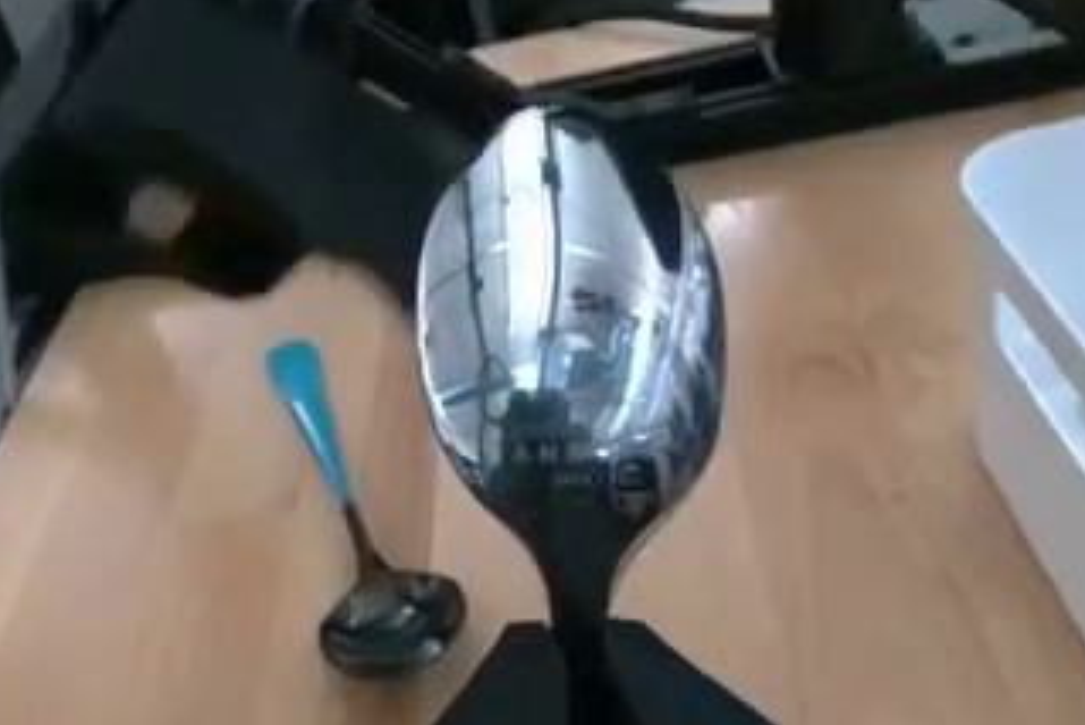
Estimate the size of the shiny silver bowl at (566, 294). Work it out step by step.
Physical span ≈ 4.8 cm
Edges: (569, 114), (569, 607)
Span in pixels = 607 - 114 = 493 px
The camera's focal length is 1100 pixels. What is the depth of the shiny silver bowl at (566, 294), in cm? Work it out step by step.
Distance = focal length * physical span / span in pixels = 1100 * 4.8 / 493 = 10.7 cm
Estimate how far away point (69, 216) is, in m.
0.18
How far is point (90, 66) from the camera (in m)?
0.16
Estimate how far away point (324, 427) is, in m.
0.39
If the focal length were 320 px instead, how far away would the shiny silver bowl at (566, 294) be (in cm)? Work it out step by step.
Distance = focal length * physical span / span in pixels = 320 * 4.8 / 493 = 3.1 cm
